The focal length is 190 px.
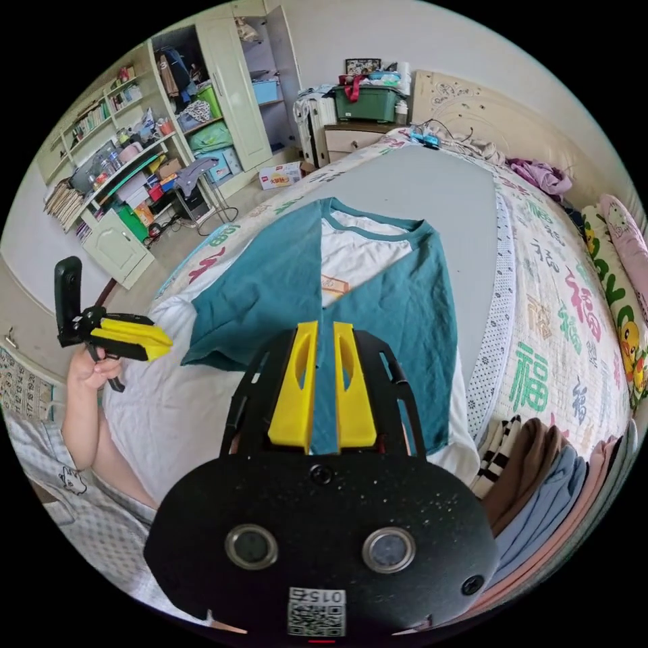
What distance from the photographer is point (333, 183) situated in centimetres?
48.2

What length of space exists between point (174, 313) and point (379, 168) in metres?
0.77

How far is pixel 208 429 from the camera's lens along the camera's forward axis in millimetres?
220

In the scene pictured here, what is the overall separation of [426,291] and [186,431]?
426 millimetres

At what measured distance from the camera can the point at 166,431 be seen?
220 millimetres

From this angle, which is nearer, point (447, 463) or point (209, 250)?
point (447, 463)

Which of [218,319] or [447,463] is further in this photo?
[218,319]

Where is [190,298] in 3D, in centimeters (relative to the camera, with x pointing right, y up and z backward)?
(-26.3, 6.4, -31.8)

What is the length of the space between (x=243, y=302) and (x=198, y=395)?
167mm

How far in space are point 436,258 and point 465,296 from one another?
0.08 meters

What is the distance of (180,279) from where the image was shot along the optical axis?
39.1 cm

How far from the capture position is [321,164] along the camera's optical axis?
149.1 cm

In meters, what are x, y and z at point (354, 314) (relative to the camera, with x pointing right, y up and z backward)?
(0.045, 0.022, -0.263)

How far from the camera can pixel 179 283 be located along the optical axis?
38.3 centimetres

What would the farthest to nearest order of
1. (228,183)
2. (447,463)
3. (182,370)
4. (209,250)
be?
(228,183) → (209,250) → (182,370) → (447,463)

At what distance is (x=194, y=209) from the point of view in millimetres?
1419

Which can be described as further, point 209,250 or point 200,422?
point 209,250

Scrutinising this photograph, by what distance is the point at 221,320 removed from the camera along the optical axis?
0.955 feet

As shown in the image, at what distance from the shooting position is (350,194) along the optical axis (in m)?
0.43

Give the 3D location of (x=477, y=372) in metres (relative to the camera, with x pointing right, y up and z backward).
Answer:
(0.216, -0.058, -0.209)

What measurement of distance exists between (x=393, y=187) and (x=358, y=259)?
0.34 m

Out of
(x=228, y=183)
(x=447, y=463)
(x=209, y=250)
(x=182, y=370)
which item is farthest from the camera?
(x=228, y=183)

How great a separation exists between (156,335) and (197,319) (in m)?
0.09
